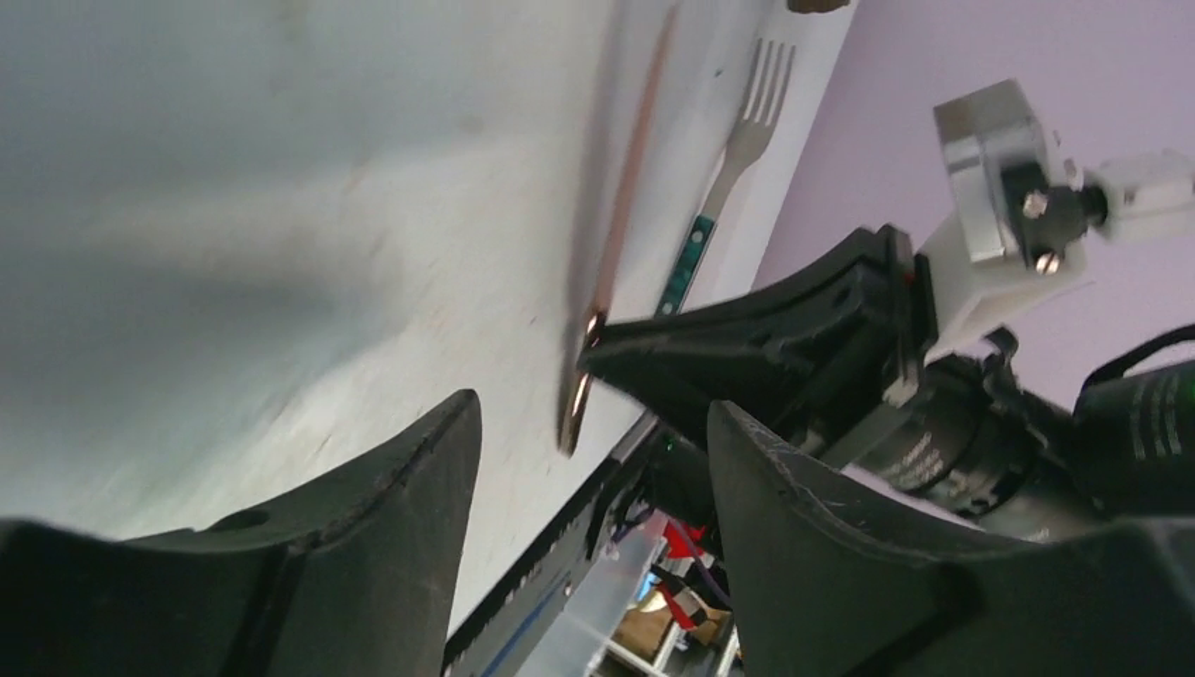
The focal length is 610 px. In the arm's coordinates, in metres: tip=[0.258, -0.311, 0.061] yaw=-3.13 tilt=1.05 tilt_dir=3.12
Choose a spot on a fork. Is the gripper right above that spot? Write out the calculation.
Fork: at (765, 92)
Going straight down, the gripper lands at: (425, 331)
Gap right in the picture ≈ 0.256 m
Gap up in the picture ≈ -0.055 m, ignoring height (the point only appears above the landing spot because of the viewpoint)
Picture right, in the arm's axes = (cos(yaw), sin(yaw)) = (cos(-3.13), sin(-3.13)) = (-1.000, -0.012)
Picture up, in the arm's axes = (-sin(yaw), cos(yaw)) = (0.012, -1.000)
Move = gap right × picture right + gap up × picture up = 0.256 × (-1.000, -0.012) + (-0.055) × (0.012, -1.000) = (-0.257, 0.052) m
New position = tip + move = (0.258, -0.311) + (-0.257, 0.052) = (0.001, -0.259) m
Distance to move = √((-0.257)² + 0.052²) = 0.262 m
Lined up (within 0.02 m)? 0.262 ≥ 0.02, so no
